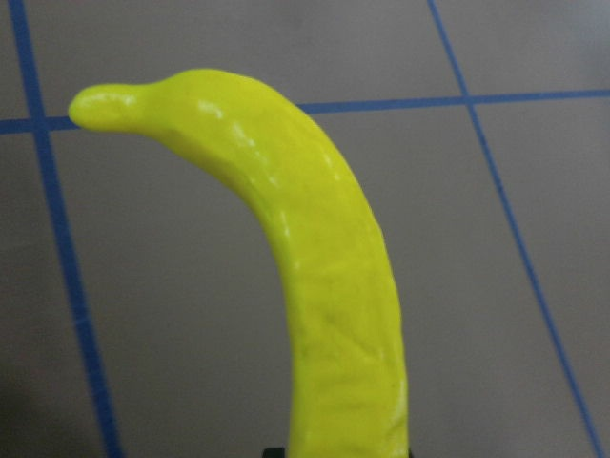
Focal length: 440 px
Question: Tell me the depth offset from the spot at (19, 359) to the spot at (476, 101). [inches] Roughly is fine.
Answer: 8 inches

Question: Report the point-to-point distance between the spot at (279, 46) and the spot at (476, 101). [inches] Roughly is fine.
Answer: 9 inches

Question: How far from the camera would you say the spot at (306, 426) is in inches? Roughly is fine.
Answer: 5 inches

Question: Do you think the spot at (361, 159) or the spot at (483, 44) is closer to the camera?
Answer: the spot at (361, 159)

Question: Compare the spot at (93, 233) with the spot at (279, 46): which one is closer to the camera?
Answer: the spot at (93, 233)

Question: Taking depth into account, what's the distance between the spot at (93, 233) and the spot at (19, 359) in inches? Roughly is fine.
Answer: 3 inches

Question: I need the actual distance from the spot at (306, 426) to the spot at (483, 44), not the on-screen one. [inches] Roughly is fine.
Answer: 20 inches

